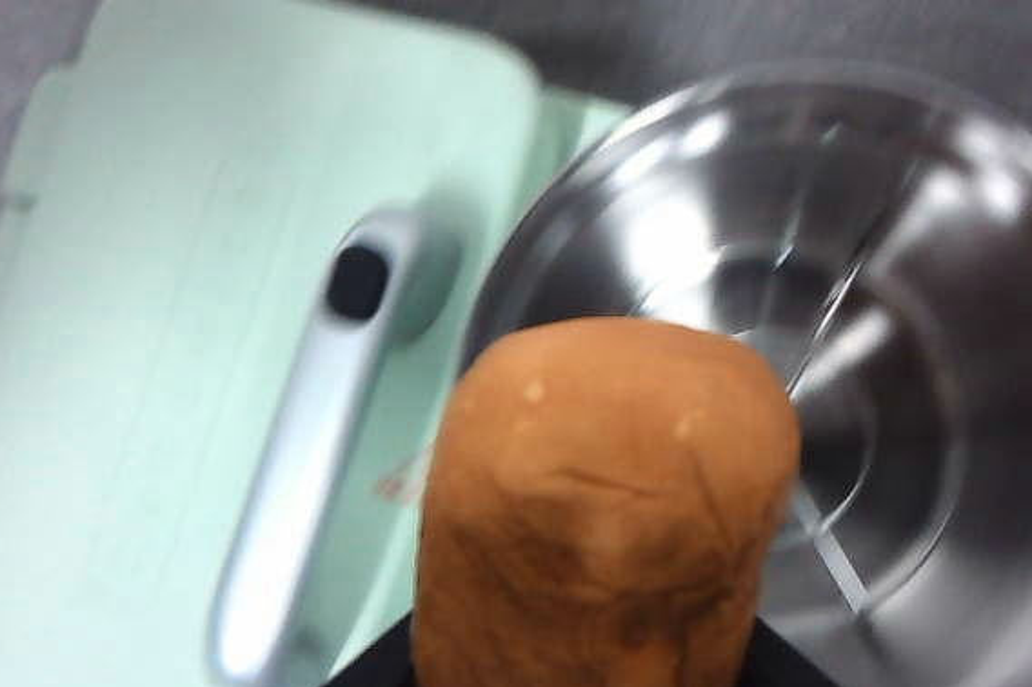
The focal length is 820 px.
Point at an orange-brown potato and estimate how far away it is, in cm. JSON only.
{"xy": [615, 464], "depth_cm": 8.7}
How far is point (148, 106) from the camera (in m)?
0.27
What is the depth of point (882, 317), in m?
0.23
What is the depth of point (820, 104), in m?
0.19
